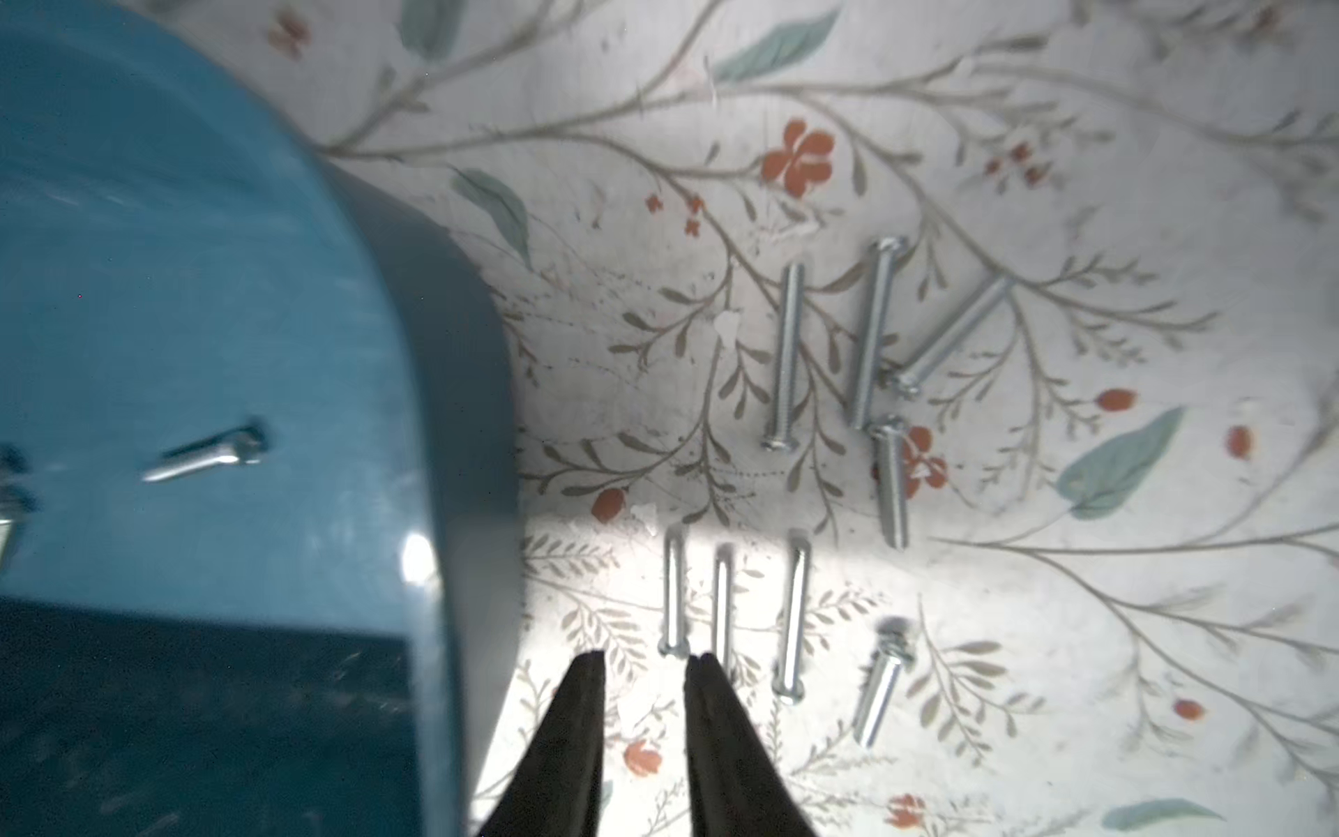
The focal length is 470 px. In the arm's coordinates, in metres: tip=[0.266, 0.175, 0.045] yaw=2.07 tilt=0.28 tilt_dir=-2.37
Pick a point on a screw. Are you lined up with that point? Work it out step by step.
Screw: at (778, 440)
Spot straight below the gripper: (666, 573)
Error right in the picture ≈ 0.027 m
Error up in the picture ≈ 0.040 m
Picture right, in the arm's axes = (cos(yaw), sin(yaw)) = (cos(2.07), sin(2.07)) = (-0.479, 0.878)
Picture up, in the arm's axes = (-sin(yaw), cos(yaw)) = (-0.878, -0.479)
Move = error right * picture right + error up * picture up = 0.027 * (-0.479, 0.878) + 0.040 * (-0.878, -0.479) = (-0.048, 0.005) m
Goal = tip + move = (0.266, 0.175) + (-0.048, 0.005) = (0.218, 0.180) m
Length of the move = sqrt((-0.048)^2 + 0.005^2) = 0.048 m
Lined up (within 0.02 m)? 0.048 >= 0.02, so no
